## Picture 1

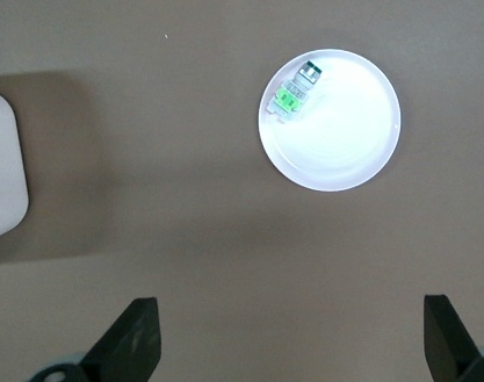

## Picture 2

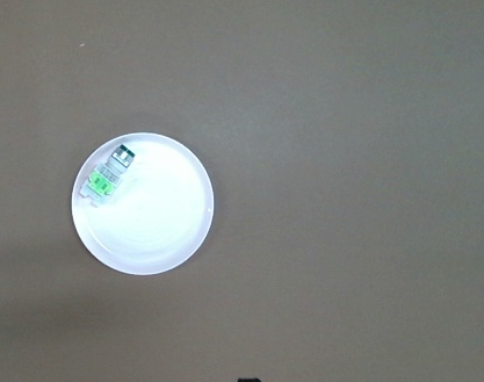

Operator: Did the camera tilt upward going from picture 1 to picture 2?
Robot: Yes.
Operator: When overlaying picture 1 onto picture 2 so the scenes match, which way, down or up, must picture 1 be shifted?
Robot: Down.
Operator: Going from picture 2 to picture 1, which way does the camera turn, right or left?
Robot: Left.
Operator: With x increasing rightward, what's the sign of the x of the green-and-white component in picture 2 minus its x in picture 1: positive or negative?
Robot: Negative.
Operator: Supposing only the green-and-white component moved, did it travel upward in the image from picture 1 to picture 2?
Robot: No.
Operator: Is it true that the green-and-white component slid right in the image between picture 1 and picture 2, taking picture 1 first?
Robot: No.
